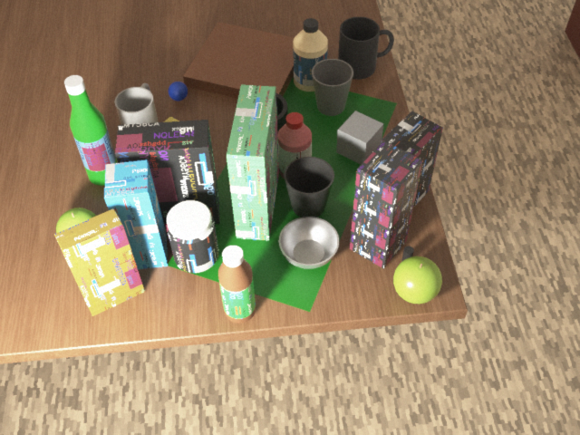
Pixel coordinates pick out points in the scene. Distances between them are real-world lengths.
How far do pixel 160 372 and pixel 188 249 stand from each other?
2.815 feet

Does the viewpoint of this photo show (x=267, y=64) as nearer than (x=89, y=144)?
No

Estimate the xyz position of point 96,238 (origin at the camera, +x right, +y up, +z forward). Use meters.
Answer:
(-0.282, -0.031, 1.032)

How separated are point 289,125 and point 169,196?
242mm

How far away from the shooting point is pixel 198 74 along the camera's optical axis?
4.851ft

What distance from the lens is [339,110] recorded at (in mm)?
1430

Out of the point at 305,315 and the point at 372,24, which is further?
the point at 372,24

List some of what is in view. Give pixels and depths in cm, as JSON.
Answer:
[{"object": "cup", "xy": [309, 180], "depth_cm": 129.0}, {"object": "block", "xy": [359, 137], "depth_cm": 131.5}]

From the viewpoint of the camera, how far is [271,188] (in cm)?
122.1

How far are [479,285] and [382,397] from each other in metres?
0.463

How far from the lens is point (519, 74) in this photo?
2.616m

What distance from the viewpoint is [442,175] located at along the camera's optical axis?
2320 millimetres

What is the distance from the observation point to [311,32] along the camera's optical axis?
54.66 inches

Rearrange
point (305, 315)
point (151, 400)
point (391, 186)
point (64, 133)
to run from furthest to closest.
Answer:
point (151, 400), point (64, 133), point (305, 315), point (391, 186)

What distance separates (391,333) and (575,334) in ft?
1.666

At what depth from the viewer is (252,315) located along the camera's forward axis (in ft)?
3.780

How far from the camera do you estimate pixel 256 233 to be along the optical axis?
4.053 ft

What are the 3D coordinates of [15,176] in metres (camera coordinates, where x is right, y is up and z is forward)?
(-0.523, 0.079, 1.350)
